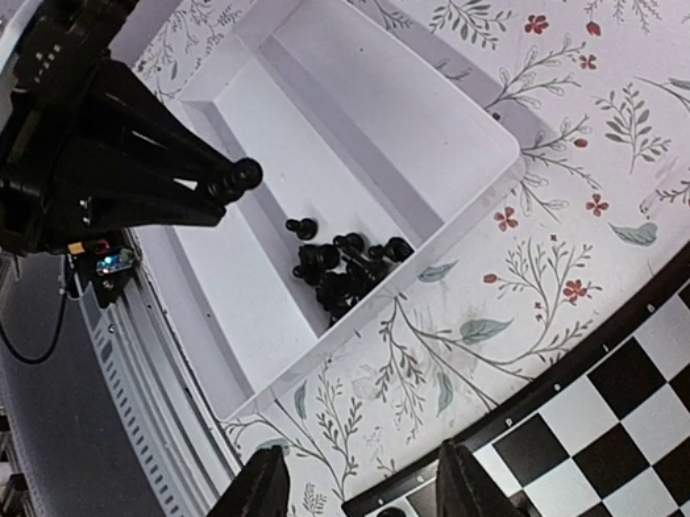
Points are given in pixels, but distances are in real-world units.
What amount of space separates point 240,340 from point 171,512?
0.653ft

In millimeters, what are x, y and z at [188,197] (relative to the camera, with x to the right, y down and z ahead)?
(-68, -26, 186)

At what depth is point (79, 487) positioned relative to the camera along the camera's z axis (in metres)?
0.45

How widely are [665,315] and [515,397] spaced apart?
0.09m

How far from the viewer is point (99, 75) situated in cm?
15.9

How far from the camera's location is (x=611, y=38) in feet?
0.74

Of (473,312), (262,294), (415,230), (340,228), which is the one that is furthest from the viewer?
(262,294)

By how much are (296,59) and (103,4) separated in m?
0.28

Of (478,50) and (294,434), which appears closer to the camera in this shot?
(478,50)

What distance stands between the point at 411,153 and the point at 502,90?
0.07 metres

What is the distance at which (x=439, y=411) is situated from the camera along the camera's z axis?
256mm

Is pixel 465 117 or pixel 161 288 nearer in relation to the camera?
pixel 465 117

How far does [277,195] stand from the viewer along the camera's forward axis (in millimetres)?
337

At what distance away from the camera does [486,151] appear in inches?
10.24

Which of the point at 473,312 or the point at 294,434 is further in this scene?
the point at 294,434

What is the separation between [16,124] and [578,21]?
1.029ft

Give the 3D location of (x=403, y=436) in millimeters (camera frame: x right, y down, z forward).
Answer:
(36, 111, 265)

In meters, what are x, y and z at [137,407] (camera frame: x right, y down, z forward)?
(-0.205, 0.149, 0.399)

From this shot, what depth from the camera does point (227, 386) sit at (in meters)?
0.32

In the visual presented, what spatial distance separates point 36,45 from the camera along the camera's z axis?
0.09m

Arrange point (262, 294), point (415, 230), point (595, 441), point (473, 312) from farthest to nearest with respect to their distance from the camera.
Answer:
1. point (262, 294)
2. point (415, 230)
3. point (473, 312)
4. point (595, 441)

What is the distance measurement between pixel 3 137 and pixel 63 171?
31mm

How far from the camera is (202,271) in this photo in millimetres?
369
